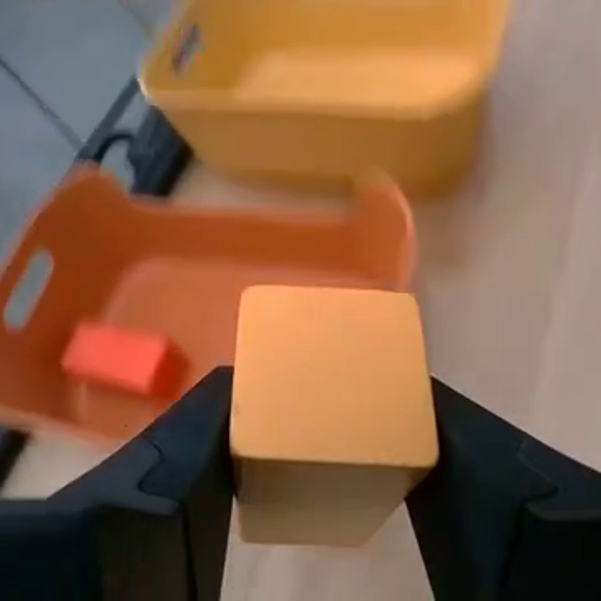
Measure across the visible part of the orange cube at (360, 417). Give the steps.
Physical size ≈ 3.0 cm
Edges: (232, 413), (436, 420)
Size in the image = √((436 - 232)² + (420 - 413)²) = 204 px
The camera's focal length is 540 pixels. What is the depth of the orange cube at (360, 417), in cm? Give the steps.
Depth = focal length · physical size / size in the image = 540 · 3.0 / 204 = 7.9 cm
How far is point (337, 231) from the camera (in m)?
0.28
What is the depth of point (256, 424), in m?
0.08
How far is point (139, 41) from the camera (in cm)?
205.0
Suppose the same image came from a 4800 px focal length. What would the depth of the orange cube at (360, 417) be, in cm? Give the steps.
Depth = focal length · physical size / size in the image = 4800 · 3.0 / 204 = 70.6 cm
